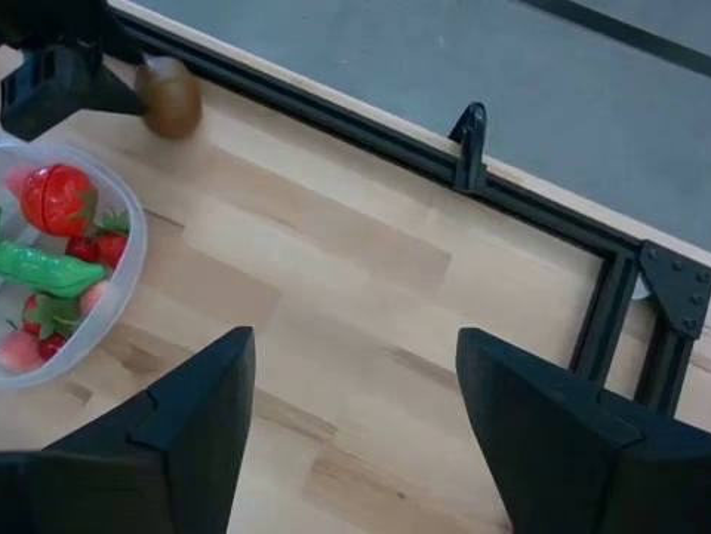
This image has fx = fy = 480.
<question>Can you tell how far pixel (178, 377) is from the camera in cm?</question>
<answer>About 7.6 cm.</answer>
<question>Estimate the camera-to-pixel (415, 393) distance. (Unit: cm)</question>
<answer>About 37.0 cm.</answer>
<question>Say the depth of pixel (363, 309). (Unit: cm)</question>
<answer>About 38.2 cm.</answer>
